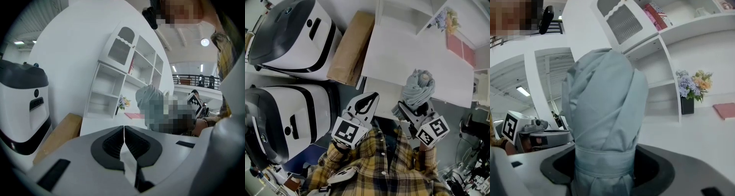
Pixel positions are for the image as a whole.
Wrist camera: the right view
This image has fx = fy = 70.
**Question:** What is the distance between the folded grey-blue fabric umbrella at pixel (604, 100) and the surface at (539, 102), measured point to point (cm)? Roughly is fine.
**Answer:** Somewhere around 138 centimetres.

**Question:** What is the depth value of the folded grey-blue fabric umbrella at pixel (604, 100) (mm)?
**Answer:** It's roughly 67 millimetres from the lens.

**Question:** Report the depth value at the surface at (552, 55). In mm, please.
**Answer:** Maybe 1332 millimetres.

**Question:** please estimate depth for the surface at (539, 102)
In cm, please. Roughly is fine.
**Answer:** That's 85 centimetres.

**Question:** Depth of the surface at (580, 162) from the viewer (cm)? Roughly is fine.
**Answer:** The camera is 6 centimetres from the surface at (580, 162).

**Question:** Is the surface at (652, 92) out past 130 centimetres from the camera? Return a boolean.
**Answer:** False

